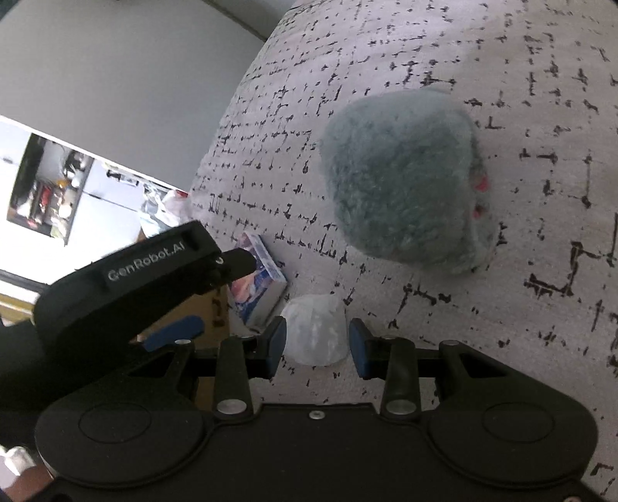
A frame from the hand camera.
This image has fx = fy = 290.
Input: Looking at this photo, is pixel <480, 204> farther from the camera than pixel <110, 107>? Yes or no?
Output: no
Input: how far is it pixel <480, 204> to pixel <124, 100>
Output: That's roughly 1356 mm.
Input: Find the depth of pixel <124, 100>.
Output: The depth is 899 mm.
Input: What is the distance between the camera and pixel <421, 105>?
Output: About 87 mm from the camera.
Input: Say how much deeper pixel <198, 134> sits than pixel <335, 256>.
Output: That's about 995 mm.
